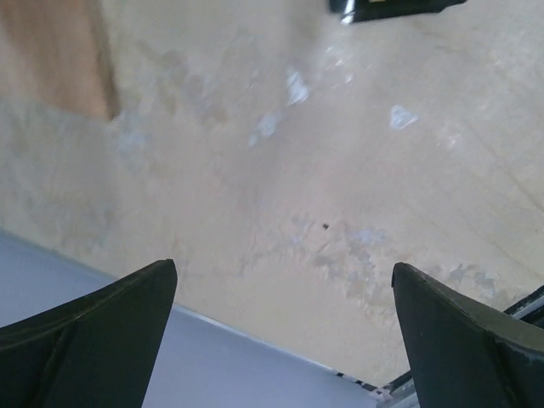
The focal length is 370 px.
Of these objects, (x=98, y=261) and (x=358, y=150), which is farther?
(x=98, y=261)

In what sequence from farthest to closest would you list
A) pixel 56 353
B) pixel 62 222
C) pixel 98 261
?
pixel 98 261, pixel 62 222, pixel 56 353

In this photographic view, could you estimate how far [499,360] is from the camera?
0.07 m

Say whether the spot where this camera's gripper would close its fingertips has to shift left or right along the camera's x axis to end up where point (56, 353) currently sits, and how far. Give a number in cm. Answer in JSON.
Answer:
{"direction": "left", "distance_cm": 4.9}

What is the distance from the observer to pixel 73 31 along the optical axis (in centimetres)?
24.1

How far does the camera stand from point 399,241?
29.3 cm

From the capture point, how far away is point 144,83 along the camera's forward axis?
0.871 feet

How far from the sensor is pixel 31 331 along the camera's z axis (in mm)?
80

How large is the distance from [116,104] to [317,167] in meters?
0.16

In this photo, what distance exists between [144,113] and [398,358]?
0.36 m

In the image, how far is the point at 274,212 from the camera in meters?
0.31

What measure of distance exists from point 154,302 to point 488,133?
0.21 m

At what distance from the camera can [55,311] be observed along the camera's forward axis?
0.310 feet

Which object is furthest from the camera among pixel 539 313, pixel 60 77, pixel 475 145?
pixel 539 313

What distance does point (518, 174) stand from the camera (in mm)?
227

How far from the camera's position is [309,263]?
1.117 ft

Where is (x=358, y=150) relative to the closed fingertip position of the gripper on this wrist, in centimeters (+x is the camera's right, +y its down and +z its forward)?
(5.6, -6.3, 10.2)

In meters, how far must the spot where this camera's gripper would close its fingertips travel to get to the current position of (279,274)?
0.22

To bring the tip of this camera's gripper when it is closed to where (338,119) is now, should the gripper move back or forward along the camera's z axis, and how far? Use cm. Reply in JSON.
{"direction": "forward", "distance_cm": 9.2}

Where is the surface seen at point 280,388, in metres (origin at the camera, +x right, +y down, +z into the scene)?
(0.012, 0.251, 0.492)

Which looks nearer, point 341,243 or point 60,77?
point 60,77

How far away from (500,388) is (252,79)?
0.713 feet

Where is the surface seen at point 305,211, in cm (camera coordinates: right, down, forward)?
(2.8, 0.6, 30.0)

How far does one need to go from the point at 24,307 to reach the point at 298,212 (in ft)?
1.30

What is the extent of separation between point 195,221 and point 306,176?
124 millimetres

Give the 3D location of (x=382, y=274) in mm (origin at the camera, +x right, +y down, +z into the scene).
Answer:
(100, 64, 324)

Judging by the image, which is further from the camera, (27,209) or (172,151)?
(27,209)
